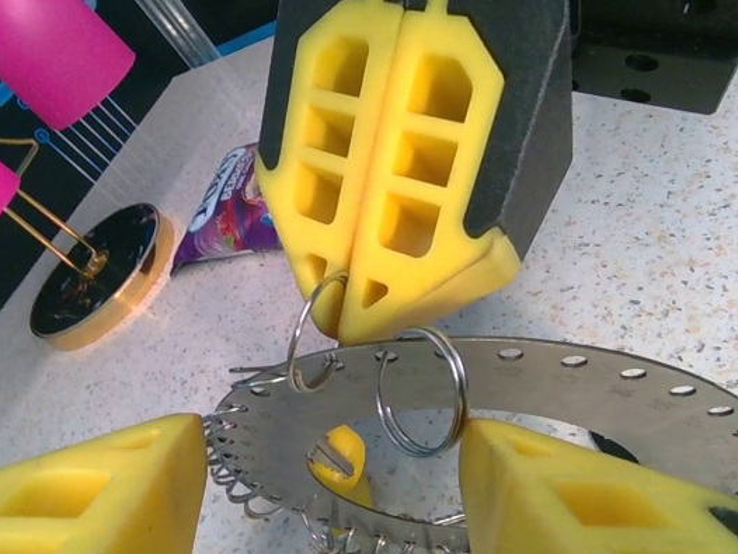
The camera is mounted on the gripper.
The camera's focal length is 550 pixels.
Rotate the picture 90 degrees anticlockwise: which edge, top or bottom, is the purple snack packet near (232,225) now closer to?
=> bottom
If the purple snack packet near (232,225) were moved across to the opposite side of the gripper, which way would it go in the image, right or left?
=> right
